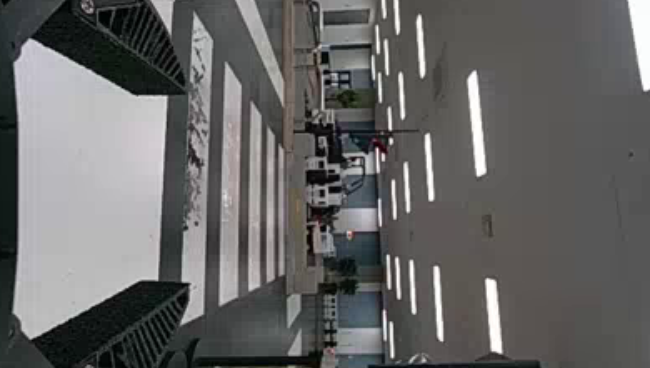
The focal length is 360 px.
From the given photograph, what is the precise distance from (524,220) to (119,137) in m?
3.47

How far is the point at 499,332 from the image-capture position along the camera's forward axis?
12.453 ft

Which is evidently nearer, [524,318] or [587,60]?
[587,60]

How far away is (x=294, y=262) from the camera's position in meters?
6.88

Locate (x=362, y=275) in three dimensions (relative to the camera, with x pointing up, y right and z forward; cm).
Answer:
(-384.4, 156.5, 1516.6)

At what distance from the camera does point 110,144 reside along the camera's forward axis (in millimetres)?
517

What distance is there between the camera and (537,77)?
3.00 metres

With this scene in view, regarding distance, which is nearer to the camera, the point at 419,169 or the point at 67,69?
the point at 67,69

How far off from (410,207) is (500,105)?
204.14 inches

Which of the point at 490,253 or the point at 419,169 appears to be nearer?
the point at 490,253

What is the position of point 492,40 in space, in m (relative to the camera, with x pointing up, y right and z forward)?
(1.539, 1.794, 3.888)

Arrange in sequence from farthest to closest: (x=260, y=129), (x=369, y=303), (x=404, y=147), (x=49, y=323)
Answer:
(x=369, y=303), (x=404, y=147), (x=260, y=129), (x=49, y=323)

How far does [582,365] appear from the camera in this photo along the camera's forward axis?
2.47 metres

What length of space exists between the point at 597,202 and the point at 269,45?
4.68 m

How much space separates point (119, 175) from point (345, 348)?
15.60m

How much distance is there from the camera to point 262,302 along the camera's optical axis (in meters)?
4.62

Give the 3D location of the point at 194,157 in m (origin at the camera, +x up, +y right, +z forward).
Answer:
(0.196, -0.961, 2.645)

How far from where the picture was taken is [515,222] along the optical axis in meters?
3.42

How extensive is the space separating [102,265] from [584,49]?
2.96 metres

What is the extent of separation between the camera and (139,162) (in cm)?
59.0

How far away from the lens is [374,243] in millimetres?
15447

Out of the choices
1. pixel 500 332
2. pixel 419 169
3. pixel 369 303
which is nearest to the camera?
pixel 500 332

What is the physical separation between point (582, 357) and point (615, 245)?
88.5 cm
